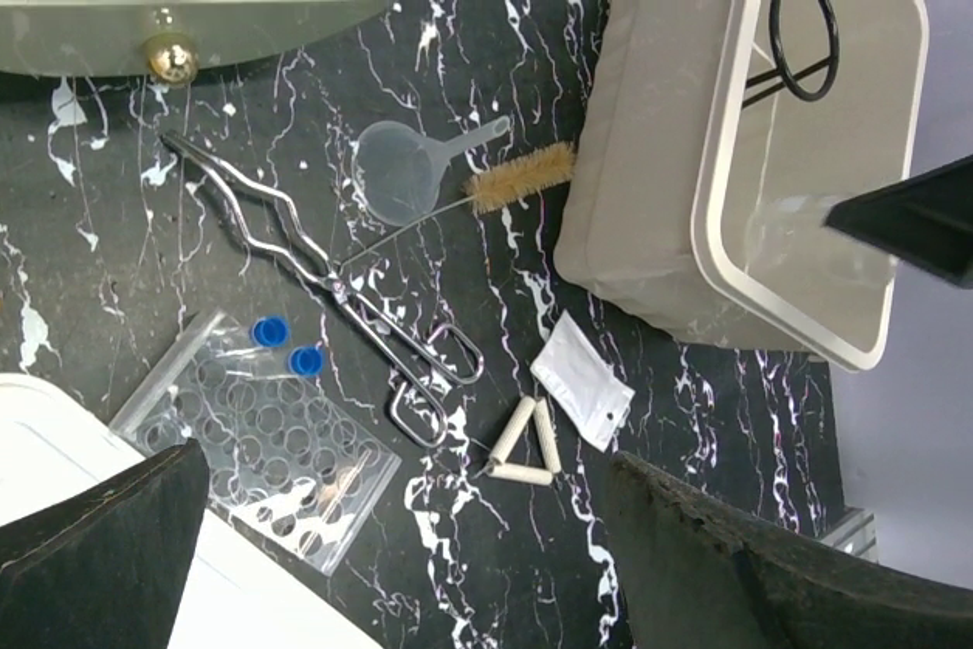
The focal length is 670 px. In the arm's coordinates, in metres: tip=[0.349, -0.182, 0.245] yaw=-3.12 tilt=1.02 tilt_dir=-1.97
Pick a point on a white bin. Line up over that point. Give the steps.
White bin: pixel (697, 240)
Where the gripper would land: (165, 421)
Gap right in the image: about 0.242 m
Gap up in the image: about 0.094 m
Image right, in the arm's axes = (cos(yaw), sin(yaw)) = (cos(-3.12), sin(-3.12)) = (-1.000, -0.022)
Image up, in the arm's axes = (-sin(yaw), cos(yaw)) = (0.022, -1.000)
Move = gap right * image right + gap up * image up = 0.242 * (-1.000, -0.022) + 0.094 * (0.022, -1.000) = (-0.240, -0.099) m
Target = tip + move = (0.349, -0.182) + (-0.240, -0.099) = (0.109, -0.281) m
Distance to move = sqrt((-0.240)^2 + (-0.099)^2) = 0.260 m
Lined up to begin with (within 0.02 m)? 0.260 >= 0.02, so no
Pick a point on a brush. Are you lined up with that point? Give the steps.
Brush: pixel (538, 171)
Where the gripper would land: (165, 421)
Gap right in the image: about 0.236 m
Gap up in the image: about 0.160 m
Image right, in the arm's axes = (cos(yaw), sin(yaw)) = (cos(-3.12), sin(-3.12)) = (-1.000, -0.022)
Image up, in the arm's axes = (-sin(yaw), cos(yaw)) = (0.022, -1.000)
Move = gap right * image right + gap up * image up = 0.236 * (-1.000, -0.022) + 0.160 * (0.022, -1.000) = (-0.232, -0.165) m
Target = tip + move = (0.349, -0.182) + (-0.232, -0.165) = (0.117, -0.347) m
Distance to move = sqrt((-0.232)^2 + (-0.165)^2) = 0.285 m
Lined up (within 0.02 m)? 0.285 >= 0.02, so no
